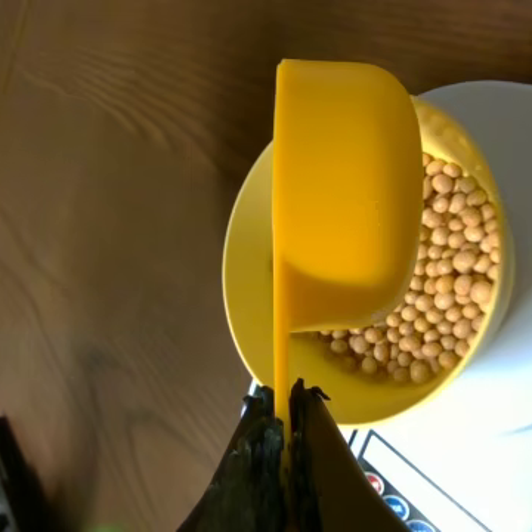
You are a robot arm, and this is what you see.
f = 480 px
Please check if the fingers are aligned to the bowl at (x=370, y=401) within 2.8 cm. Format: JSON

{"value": false}

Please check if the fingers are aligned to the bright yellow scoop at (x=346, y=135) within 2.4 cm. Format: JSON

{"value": false}

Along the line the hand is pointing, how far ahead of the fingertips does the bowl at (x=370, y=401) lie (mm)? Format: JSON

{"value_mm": 66}

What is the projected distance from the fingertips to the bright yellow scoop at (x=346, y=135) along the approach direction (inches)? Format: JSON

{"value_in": 1.0}

